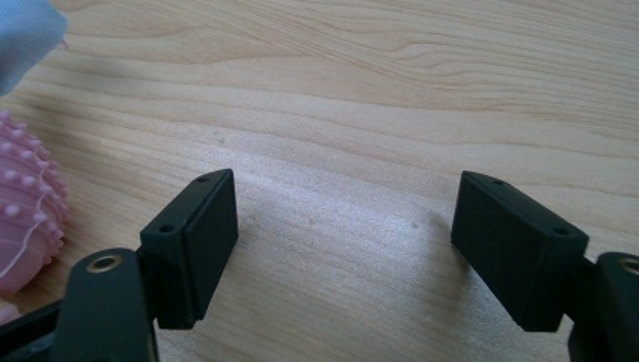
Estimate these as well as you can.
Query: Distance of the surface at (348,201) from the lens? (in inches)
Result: The camera is separated from the surface at (348,201) by 4.3 in.
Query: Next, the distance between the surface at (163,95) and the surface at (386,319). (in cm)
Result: Going straight from the surface at (163,95) to the surface at (386,319) covers 11.6 cm.
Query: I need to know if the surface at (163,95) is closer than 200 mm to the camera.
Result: Yes
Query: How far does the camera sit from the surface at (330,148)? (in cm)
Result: The surface at (330,148) sits 11.9 cm from the camera.
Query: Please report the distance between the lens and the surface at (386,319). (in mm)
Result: The surface at (386,319) lies at roughly 91 mm from the camera.
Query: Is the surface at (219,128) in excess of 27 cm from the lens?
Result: No
